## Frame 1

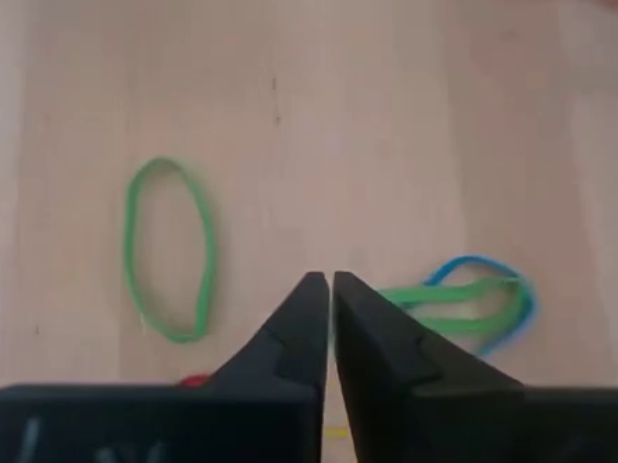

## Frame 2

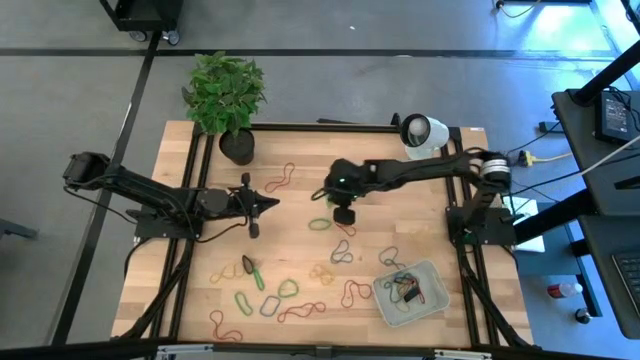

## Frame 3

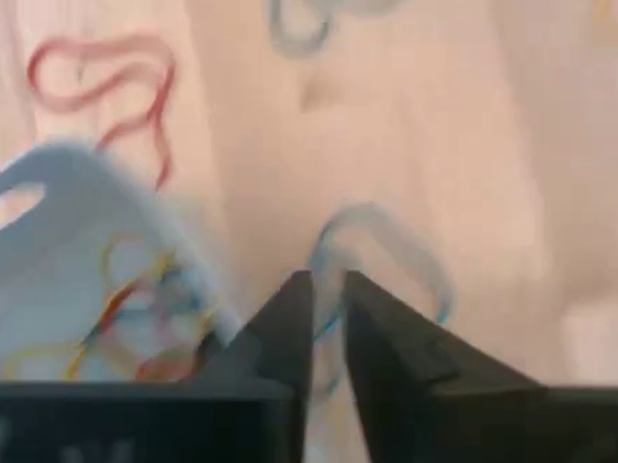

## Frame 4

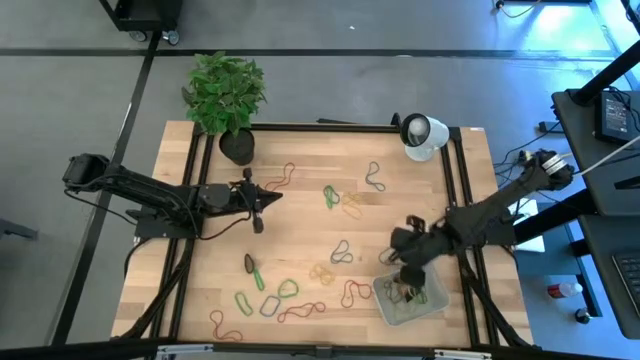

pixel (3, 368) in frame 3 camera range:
22.3 centimeters.
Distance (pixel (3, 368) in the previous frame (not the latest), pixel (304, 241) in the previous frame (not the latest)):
16.9 centimeters.
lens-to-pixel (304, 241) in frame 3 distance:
21.6 centimeters.
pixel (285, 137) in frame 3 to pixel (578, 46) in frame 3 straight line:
13.8 centimeters.
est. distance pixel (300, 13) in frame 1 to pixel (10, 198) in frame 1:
15.2 centimeters.
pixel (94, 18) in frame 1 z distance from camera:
20.3 centimeters.
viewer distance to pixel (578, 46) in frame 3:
21.0 centimeters.
